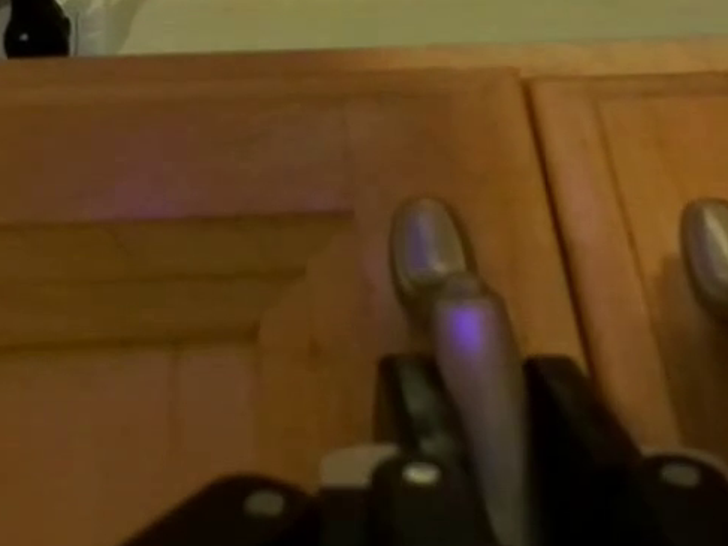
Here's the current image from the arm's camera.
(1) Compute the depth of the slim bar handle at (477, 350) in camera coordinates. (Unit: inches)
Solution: 6.4 in
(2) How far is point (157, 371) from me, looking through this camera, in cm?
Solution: 20.0 cm
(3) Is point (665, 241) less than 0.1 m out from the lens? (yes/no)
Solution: no
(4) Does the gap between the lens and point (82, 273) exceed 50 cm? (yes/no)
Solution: no
